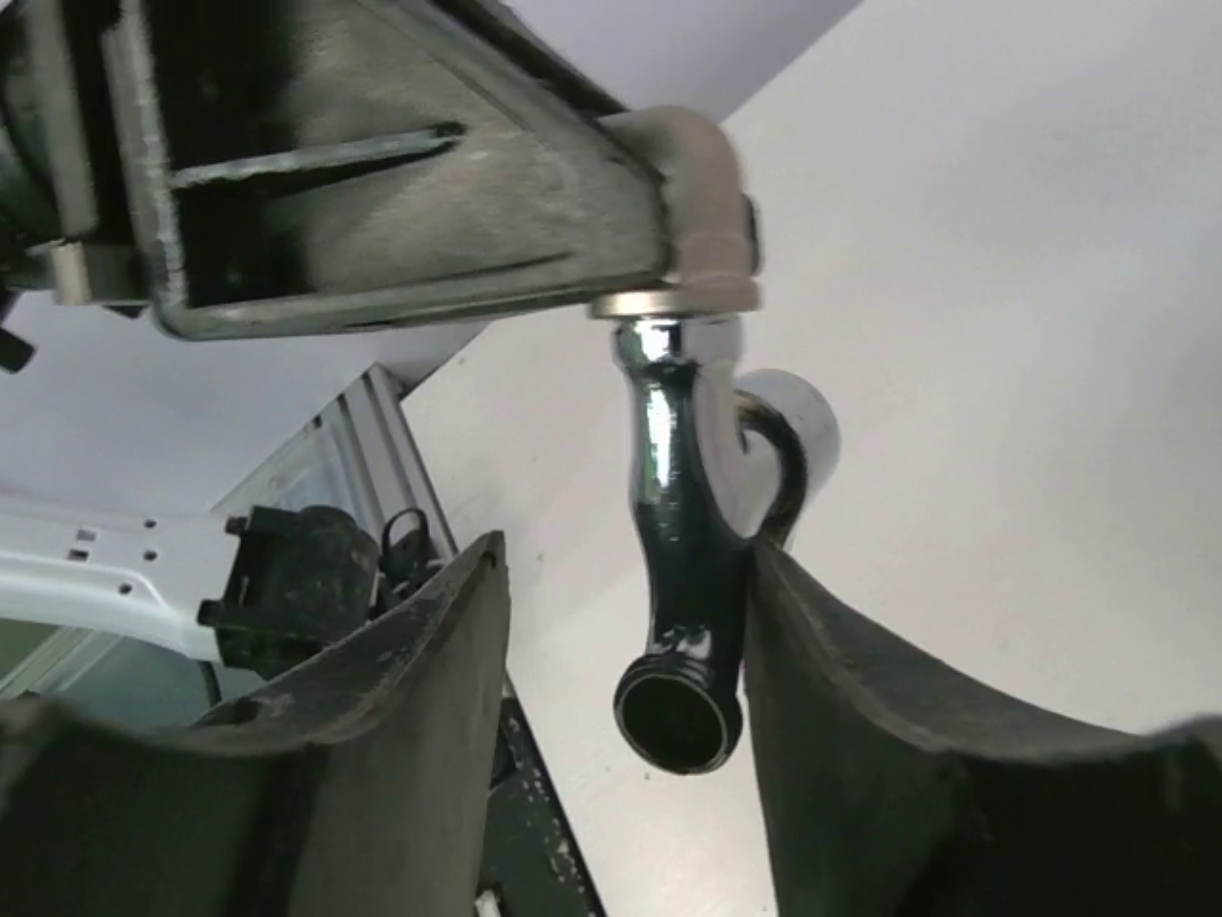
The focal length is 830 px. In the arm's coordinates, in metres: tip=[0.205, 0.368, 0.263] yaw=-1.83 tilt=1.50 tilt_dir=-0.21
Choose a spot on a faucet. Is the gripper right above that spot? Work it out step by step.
Faucet: pixel (737, 438)
Going straight down, the gripper lands at: (949, 803)
Error right in the image: about 0.032 m (measured parallel to the ground, though from here the point appears left of the landing spot)
Error up in the image: about 0.002 m
Image right, in the arm's axes = (cos(yaw), sin(yaw)) = (cos(-1.83), sin(-1.83)) = (-0.256, -0.967)
Image up, in the arm's axes = (-sin(yaw), cos(yaw)) = (0.967, -0.256)
Move = error right * image right + error up * image up = 0.032 * (-0.256, -0.967) + 0.002 * (0.967, -0.256) = (-0.006, -0.031) m
Goal = tip + move = (0.205, 0.368) + (-0.006, -0.031) = (0.199, 0.337) m
Length of the move = sqrt((-0.006)^2 + (-0.031)^2) = 0.032 m
Lined up (within 0.02 m)? 0.032 >= 0.02, so no
